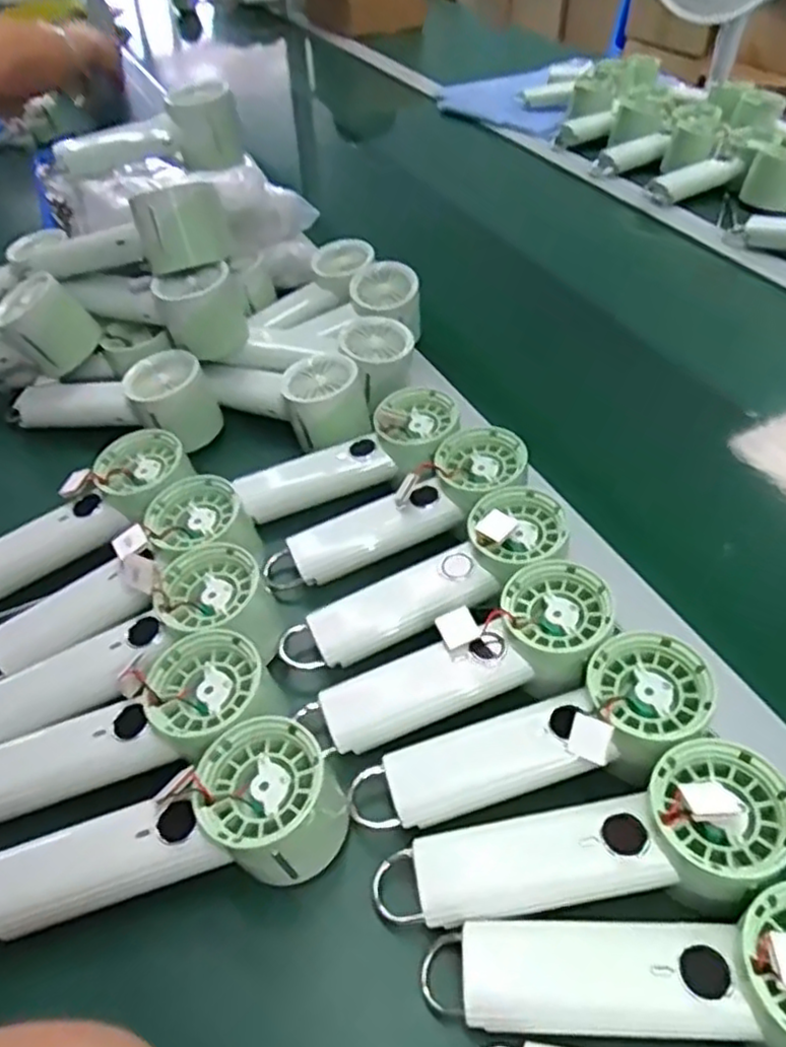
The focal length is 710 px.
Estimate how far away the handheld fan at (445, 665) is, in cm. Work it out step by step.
Endpoints: (326, 755), (607, 589)
Physical span ≈ 19.2 cm
Span in pixels = sqrt((607 - 326)^2 + (755 - 589)^2) = 326 px
Depth = focal length * physical span / span in pixels = 710 * 19.2 / 326 = 41.8 cm
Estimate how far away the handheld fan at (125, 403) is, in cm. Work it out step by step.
Endpoints: (19, 426), (206, 378)
Physical span ≈ 16.9 cm
Span in pixels = sqrt((206 - 19)^2 + (426 - 378)^2) = 193 px
Depth = focal length * physical span / span in pixels = 710 * 16.9 / 193 = 62.2 cm
